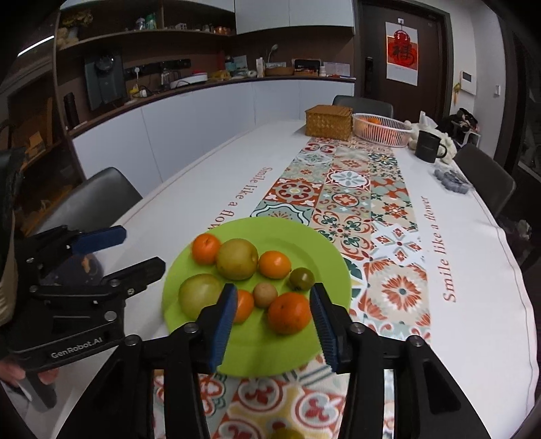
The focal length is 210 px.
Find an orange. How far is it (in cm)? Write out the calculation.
Pixel: (206, 248)
Opposite edges: (199, 264), (210, 233)
Apparent size = √((210 − 199)² + (264 − 233)²) = 33 px
True size ≈ 4.1 cm
Distance = focal length × true size / apparent size = 210 × 4.1 / 33 = 26.1 cm
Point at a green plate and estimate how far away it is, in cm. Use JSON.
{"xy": [324, 246], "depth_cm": 26.2}
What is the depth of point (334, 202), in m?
0.365
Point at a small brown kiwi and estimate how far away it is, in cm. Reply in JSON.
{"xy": [264, 294], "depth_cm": 20.6}
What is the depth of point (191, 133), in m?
1.110
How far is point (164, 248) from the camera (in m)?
0.304
